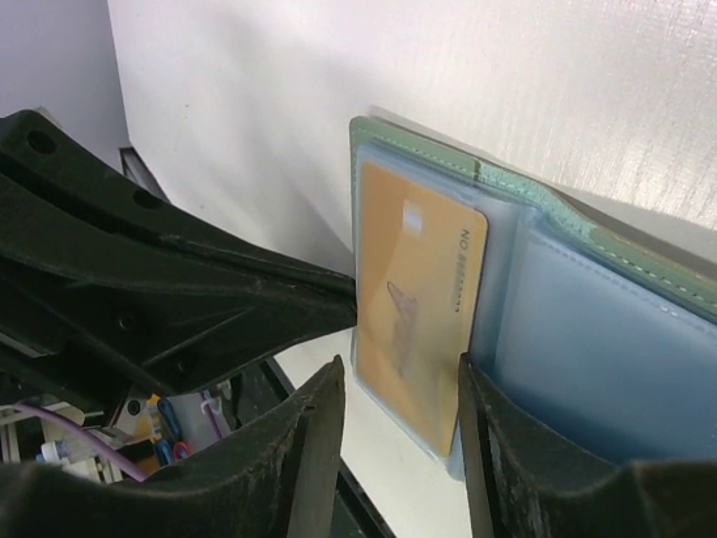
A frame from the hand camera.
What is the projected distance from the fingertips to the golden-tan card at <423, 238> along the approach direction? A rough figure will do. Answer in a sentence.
The approach depth from the fingertips to the golden-tan card at <423, 238> is about 0.03m.

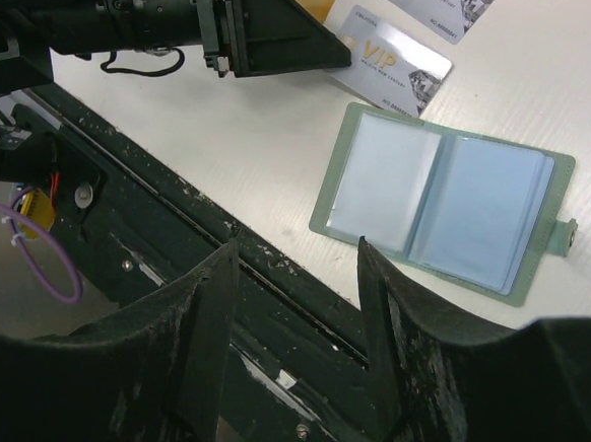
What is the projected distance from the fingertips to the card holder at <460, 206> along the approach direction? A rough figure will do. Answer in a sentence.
The approach depth from the fingertips to the card holder at <460, 206> is about 0.09m.

